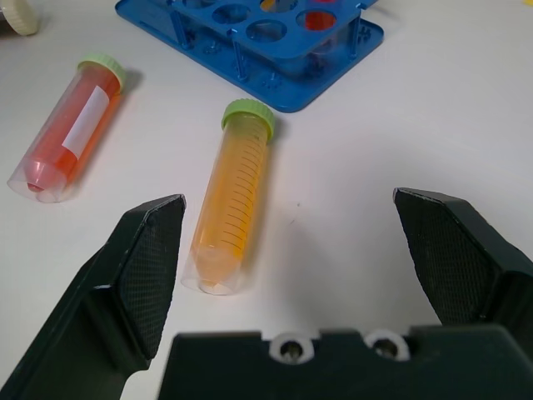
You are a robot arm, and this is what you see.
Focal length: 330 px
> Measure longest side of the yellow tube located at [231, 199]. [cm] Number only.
12
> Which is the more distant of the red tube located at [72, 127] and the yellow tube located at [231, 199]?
red tube
